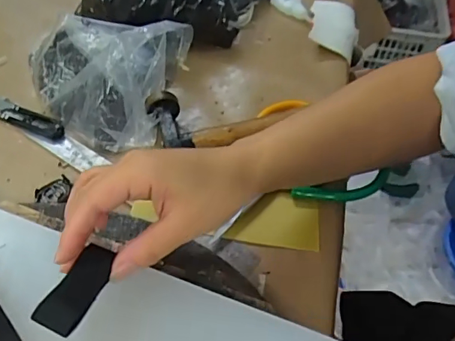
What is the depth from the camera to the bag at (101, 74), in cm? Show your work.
Edges: (29, 58), (186, 58)
Real size across the line of sight ≈ 15.3 cm
Size in pixels = 186 - 29 = 157 px
Focal length ≈ 480 px
Distance from the camera = focal length · real size / size in pixels = 480 · 15.3 / 157 = 46.8 cm
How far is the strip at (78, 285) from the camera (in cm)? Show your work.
Edges: (110, 250), (47, 328)
Real size across the line of sight ≈ 6.2 cm
Size in pixels = √((110 - 47)² + (328 - 250)²) = 100 px
Distance from the camera = focal length · real size / size in pixels = 480 · 6.2 / 100 = 29.8 cm
